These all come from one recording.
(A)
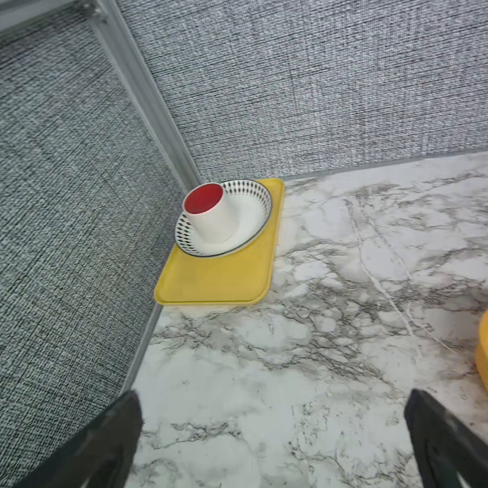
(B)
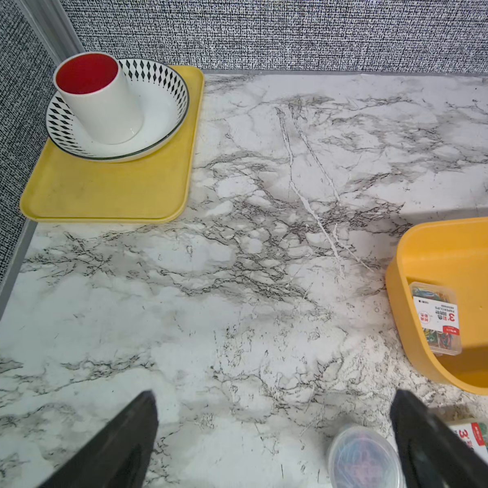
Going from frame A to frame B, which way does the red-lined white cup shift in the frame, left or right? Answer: left
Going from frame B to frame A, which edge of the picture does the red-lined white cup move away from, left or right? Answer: left
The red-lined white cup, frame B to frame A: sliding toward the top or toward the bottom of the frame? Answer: toward the bottom
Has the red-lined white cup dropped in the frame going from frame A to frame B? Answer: no
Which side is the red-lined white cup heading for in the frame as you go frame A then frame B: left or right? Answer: left
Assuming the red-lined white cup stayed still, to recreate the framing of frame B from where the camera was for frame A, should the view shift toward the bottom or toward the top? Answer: toward the bottom
